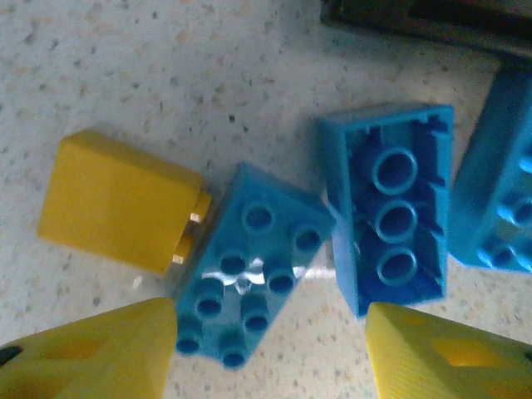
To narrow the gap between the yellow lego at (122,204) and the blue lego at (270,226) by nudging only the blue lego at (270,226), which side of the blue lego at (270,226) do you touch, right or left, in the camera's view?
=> right
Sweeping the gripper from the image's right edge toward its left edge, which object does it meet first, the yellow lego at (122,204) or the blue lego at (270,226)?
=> the blue lego
